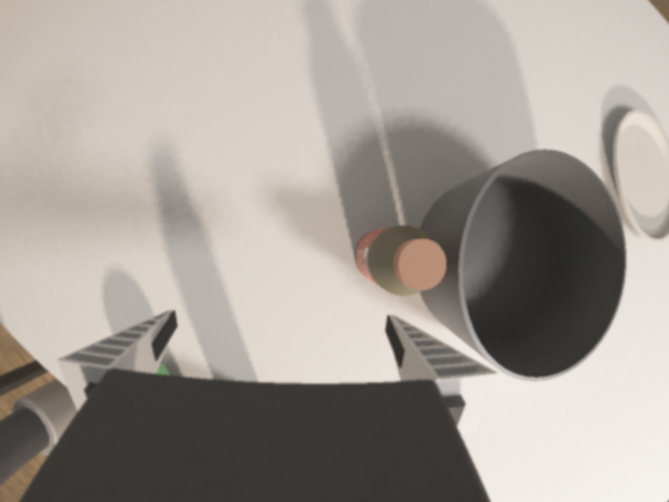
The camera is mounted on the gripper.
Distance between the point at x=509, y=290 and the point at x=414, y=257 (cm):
20 cm
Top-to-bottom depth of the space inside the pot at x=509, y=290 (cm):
11 cm
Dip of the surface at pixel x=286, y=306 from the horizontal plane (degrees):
0°
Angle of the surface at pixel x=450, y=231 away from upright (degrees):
2°
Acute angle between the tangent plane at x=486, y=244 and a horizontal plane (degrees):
0°
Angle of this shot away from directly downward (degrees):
4°
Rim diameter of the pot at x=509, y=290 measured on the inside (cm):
17 cm
